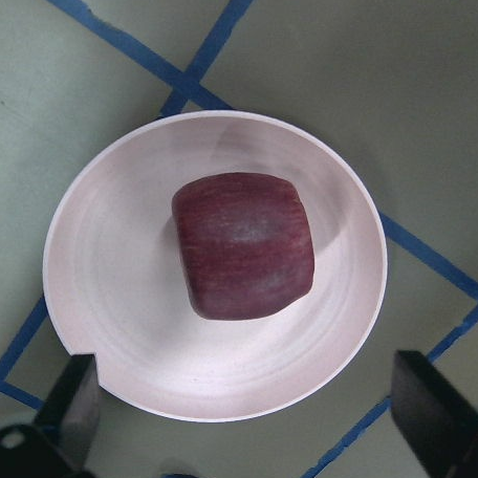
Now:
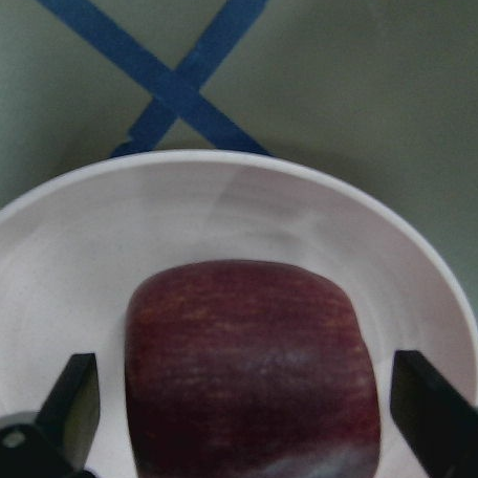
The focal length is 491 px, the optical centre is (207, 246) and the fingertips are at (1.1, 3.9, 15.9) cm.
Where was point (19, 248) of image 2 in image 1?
[100, 186]
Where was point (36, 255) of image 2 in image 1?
[110, 191]
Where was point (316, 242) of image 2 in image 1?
[276, 168]
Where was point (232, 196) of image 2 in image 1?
[224, 142]
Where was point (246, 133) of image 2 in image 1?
[229, 105]
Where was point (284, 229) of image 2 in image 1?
[257, 160]
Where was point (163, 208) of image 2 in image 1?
[183, 153]
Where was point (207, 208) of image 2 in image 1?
[210, 151]
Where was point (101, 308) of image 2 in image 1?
[150, 224]
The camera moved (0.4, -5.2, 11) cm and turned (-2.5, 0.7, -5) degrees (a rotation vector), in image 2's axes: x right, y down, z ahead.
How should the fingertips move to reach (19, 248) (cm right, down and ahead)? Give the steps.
Match in image 1: (100, 186)
Lens distortion: small
With the camera's turn undone = (100, 186) rotated by (2.5, -0.7, 5) degrees = (100, 154)
Shift in y = 154 - 248 = -94 px
Pixels from centre = 154 - 246 = -92 px
Depth = (focal length * move down - pixels from centre * move ahead) / shift = (491 * (-5.2) - (-92) * 11) / (-94) = (-2553.2 - (-1012)) / (-94) = -1541.2 / (-94) = 16.4 cm
Right of the camera = (x - centre x) * depth / focal length = (19 - 207) * 16.4 / 491 = -6.3 cm
Down from the camera = (y - centre y) * depth / focal length = (248 - 246) * 16.4 / 491 = 0.1 cm
From the fingertips = (right, down, depth) - fingertips = (-6.3, 0.1, 16.4) - (1.1, 3.9, 15.9) = (-7.4, -3.8, 0.5) cm
Between the fingers? no
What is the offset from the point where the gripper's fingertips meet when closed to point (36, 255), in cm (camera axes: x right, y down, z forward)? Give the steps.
Match in image 1: (110, 191)
Lens distortion: small
With the camera's turn undone = (110, 191) rotated by (2.5, -0.7, 5) degrees = (109, 160)
Shift in y = 160 - 255 = -95 px
Pixels from centre = 160 - 246 = -86 px
Depth = (focal length * move down - pixels from centre * move ahead) / shift = (491 * (-5.2) - (-86) * 11) / (-95) = (-2553.2 - (-946)) / (-95) = -1607.2 / (-95) = 16.9 cm
Right of the camera = (x - centre x) * depth / focal length = (36 - 207) * 16.9 / 491 = -5.9 cm
Down from the camera = (y - centre y) * depth / focal length = (255 - 246) * 16.9 / 491 = 0.3 cm
From the fingertips = (right, down, depth) - fingertips = (-5.9, 0.3, 16.9) - (1.1, 3.9, 15.9) = (-7.0, -3.6, 1.0) cm
Between the fingers? no
